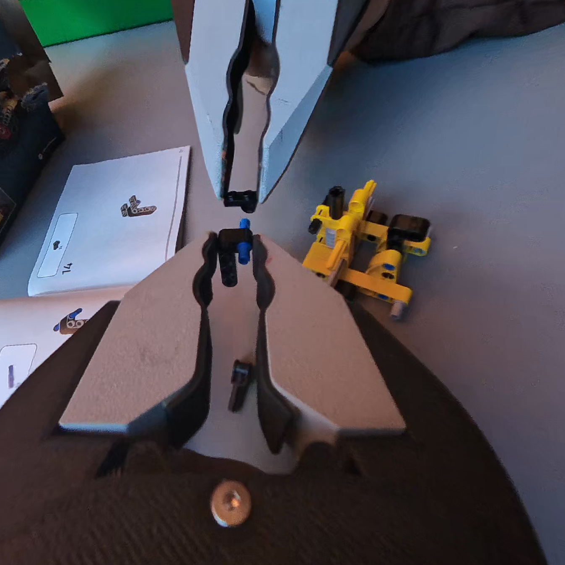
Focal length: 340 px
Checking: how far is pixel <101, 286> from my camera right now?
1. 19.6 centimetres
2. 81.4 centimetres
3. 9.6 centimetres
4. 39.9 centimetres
1
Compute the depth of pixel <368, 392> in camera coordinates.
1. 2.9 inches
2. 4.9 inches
1
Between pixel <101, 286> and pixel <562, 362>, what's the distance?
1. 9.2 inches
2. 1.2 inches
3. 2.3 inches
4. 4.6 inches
1
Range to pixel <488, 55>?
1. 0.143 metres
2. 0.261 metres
2
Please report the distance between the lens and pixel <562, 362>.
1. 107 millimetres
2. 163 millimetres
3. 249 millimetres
2
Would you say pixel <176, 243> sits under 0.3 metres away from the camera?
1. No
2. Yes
2
